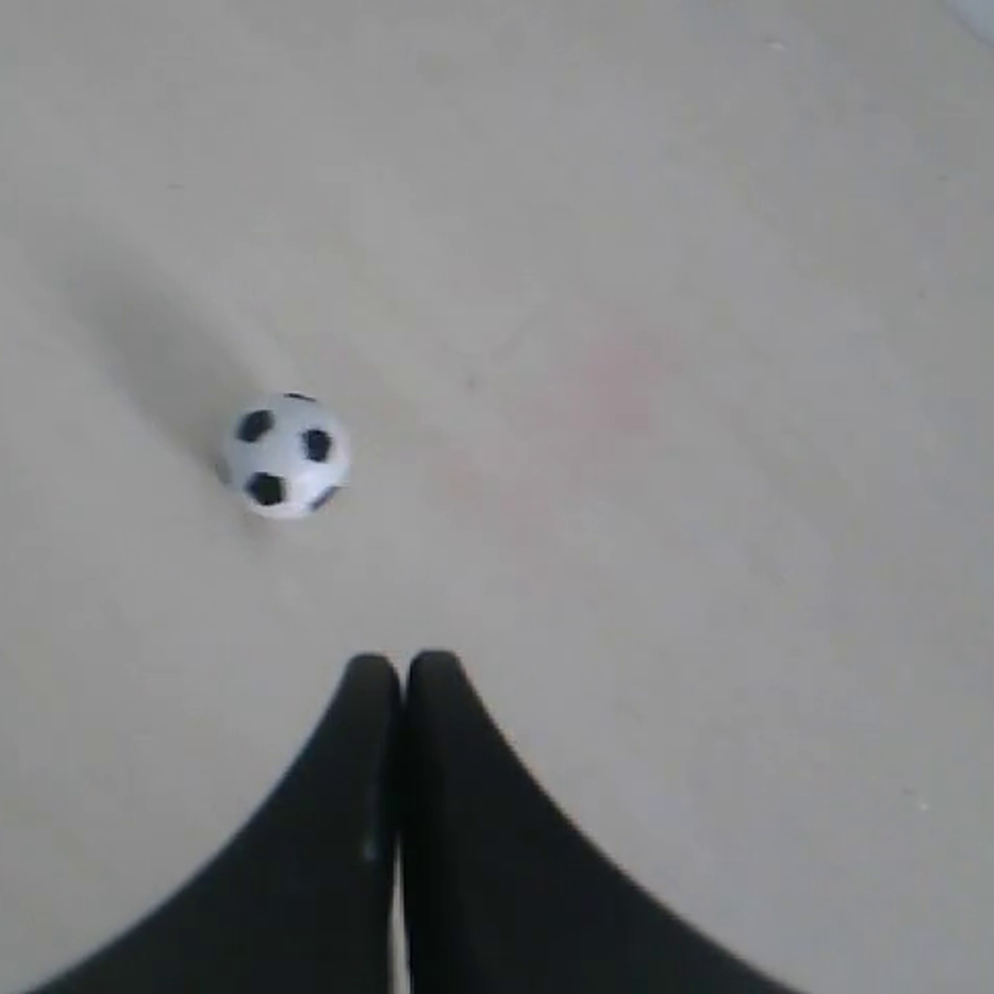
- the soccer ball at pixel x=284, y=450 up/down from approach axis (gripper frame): down 2.0 cm
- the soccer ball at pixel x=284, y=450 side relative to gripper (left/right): left
